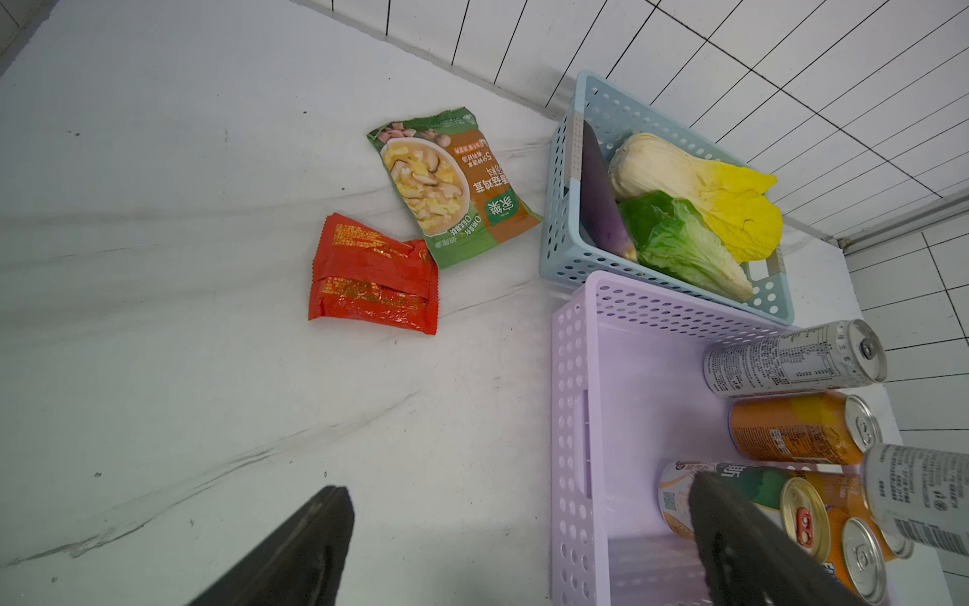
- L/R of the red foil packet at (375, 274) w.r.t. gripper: Left.
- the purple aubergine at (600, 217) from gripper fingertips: 30.1 cm.
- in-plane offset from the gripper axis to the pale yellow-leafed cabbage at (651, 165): 17.0 cm to the right; 4.6 cm up.
